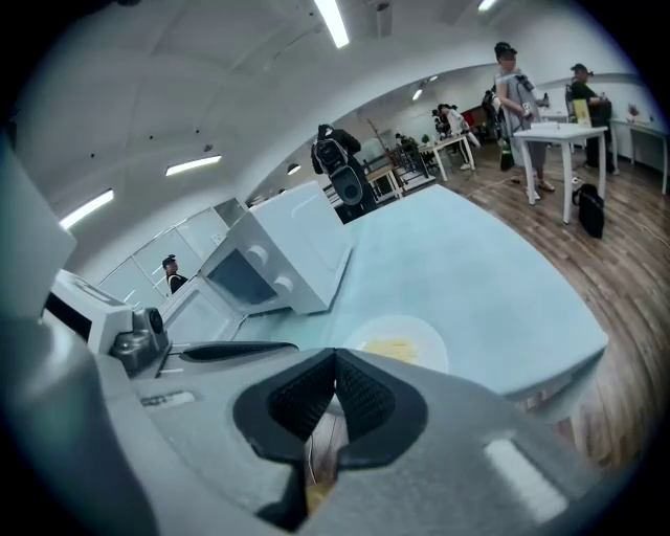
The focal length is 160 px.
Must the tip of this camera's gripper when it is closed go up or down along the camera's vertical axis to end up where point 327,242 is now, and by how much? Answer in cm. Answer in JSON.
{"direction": "up", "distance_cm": 11.9}

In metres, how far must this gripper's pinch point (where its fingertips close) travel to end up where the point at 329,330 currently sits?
0.20

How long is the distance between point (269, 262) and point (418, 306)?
25.9 cm

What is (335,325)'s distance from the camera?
29.5 cm

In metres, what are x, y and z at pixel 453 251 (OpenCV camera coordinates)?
(0.230, -0.035, 0.266)

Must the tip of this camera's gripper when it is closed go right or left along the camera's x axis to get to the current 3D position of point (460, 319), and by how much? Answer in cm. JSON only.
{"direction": "right", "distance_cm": 17.1}

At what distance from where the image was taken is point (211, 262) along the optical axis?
0.39 metres

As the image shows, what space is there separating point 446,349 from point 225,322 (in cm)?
62.7

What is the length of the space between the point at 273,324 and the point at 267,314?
80 mm

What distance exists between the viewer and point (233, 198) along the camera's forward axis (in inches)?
151.20

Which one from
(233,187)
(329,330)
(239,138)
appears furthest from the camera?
(233,187)

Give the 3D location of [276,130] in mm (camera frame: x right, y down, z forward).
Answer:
(-1383, -3255, 2859)

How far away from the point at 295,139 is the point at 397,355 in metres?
4.29

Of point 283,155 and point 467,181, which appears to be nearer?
point 467,181

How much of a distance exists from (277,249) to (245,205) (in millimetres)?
5006

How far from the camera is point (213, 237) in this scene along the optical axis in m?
3.18

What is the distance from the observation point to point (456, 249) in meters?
0.27

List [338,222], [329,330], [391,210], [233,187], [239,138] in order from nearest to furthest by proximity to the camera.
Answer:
[329,330]
[338,222]
[391,210]
[239,138]
[233,187]

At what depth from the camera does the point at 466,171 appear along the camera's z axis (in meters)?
2.45

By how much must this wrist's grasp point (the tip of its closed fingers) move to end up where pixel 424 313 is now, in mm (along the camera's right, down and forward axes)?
(138, 13, 106)

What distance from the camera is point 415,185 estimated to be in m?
3.08

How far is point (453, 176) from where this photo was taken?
8.437 ft

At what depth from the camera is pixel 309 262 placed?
30.0 cm

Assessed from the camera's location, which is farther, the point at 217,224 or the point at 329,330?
the point at 217,224

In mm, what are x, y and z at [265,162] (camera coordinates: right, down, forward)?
(-1798, -2716, 3378)

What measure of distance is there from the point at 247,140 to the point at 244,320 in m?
4.66

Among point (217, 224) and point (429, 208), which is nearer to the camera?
point (429, 208)
